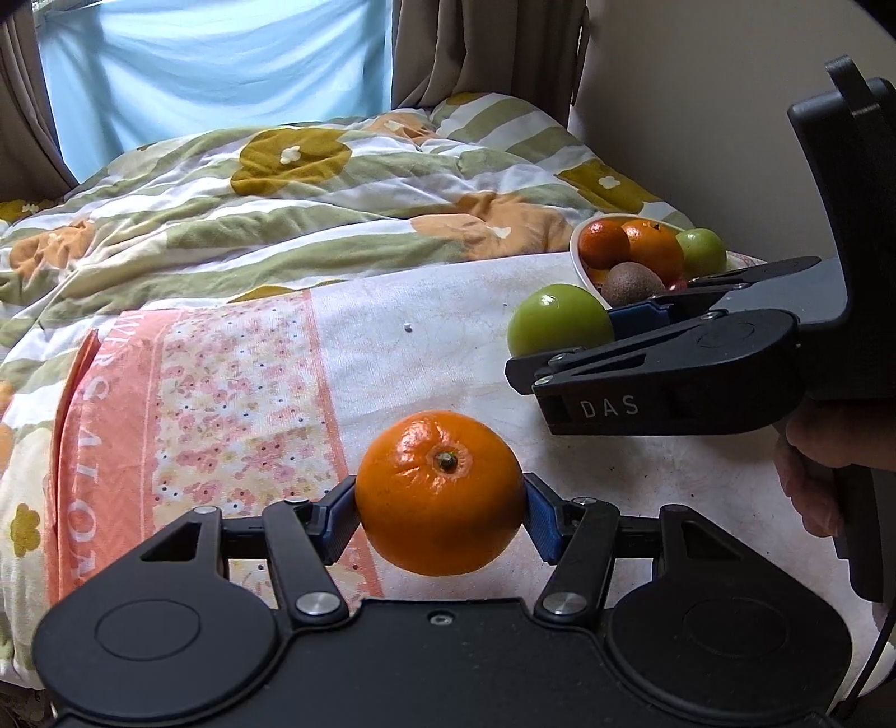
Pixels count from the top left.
> Would rotating the camera to the right push the floral cloth at pixel [235, 392] further from the centre of view?
yes
> Should the camera pan left to bring the floral cloth at pixel [235, 392] to the centre of the shot?
yes
